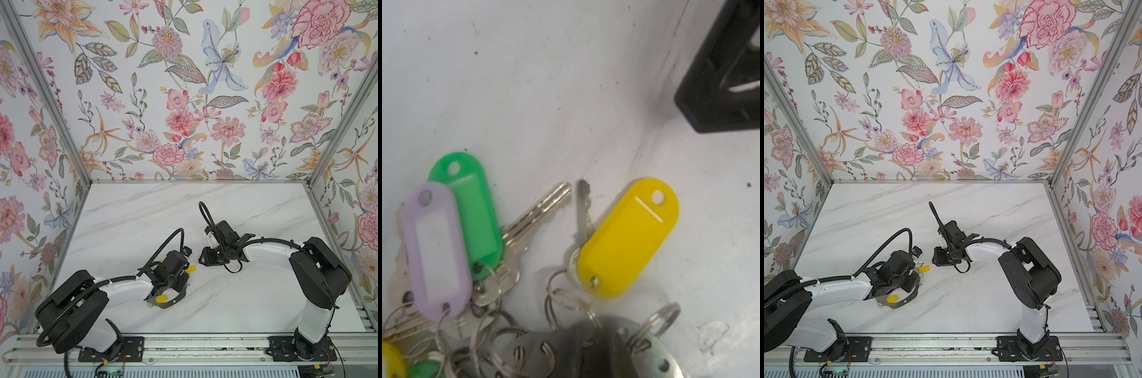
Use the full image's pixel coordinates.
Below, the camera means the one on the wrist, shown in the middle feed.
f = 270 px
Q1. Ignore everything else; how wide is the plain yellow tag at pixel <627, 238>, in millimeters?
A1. approx. 22 mm

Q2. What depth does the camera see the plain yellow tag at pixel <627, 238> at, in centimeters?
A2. approx. 10.5 cm

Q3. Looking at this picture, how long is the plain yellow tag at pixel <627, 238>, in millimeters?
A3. approx. 48 mm

